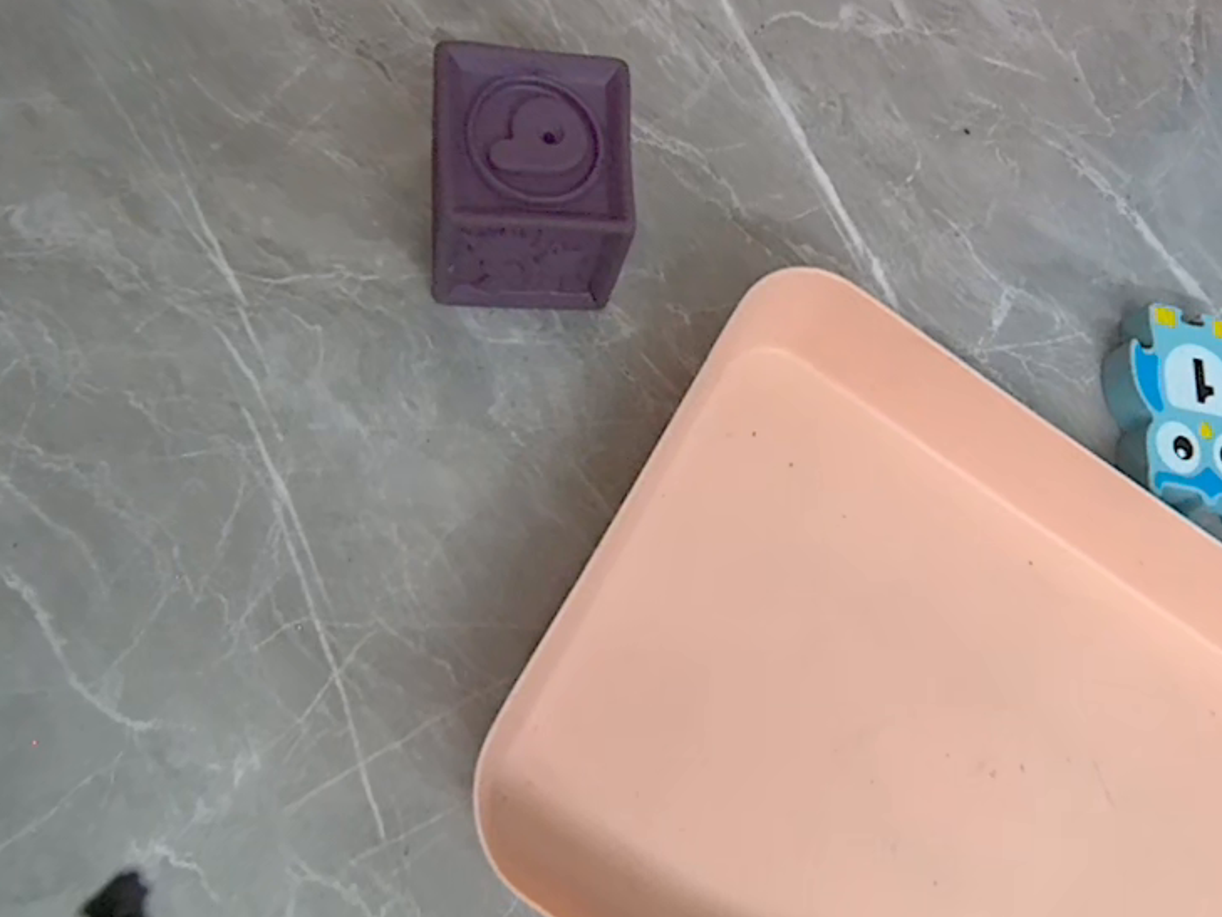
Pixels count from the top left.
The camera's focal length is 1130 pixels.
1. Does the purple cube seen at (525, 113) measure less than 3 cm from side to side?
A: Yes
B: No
B
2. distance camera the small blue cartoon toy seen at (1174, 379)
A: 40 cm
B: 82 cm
A
